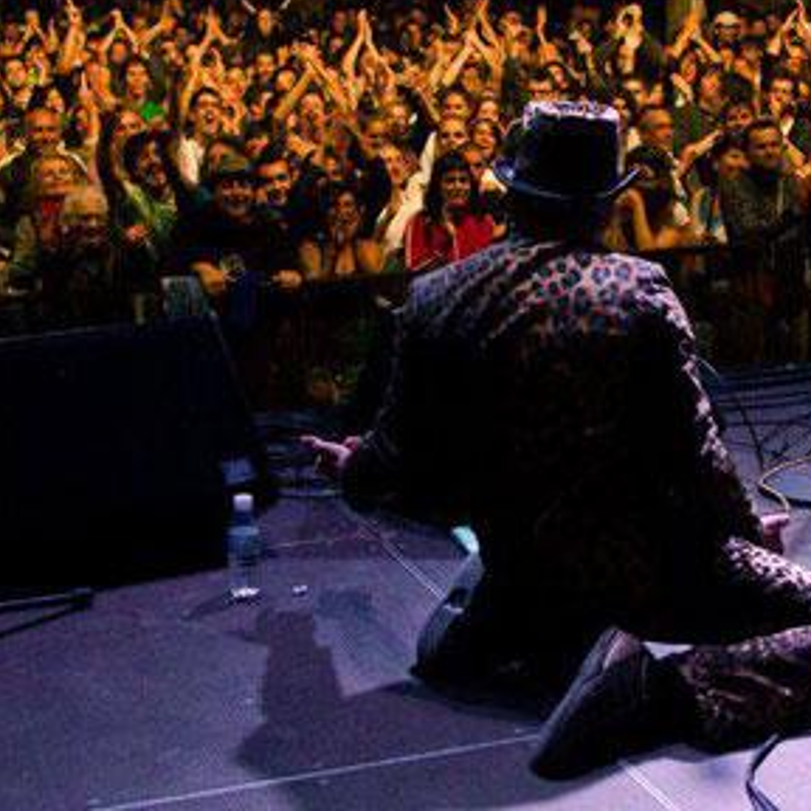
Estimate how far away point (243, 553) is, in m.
5.133
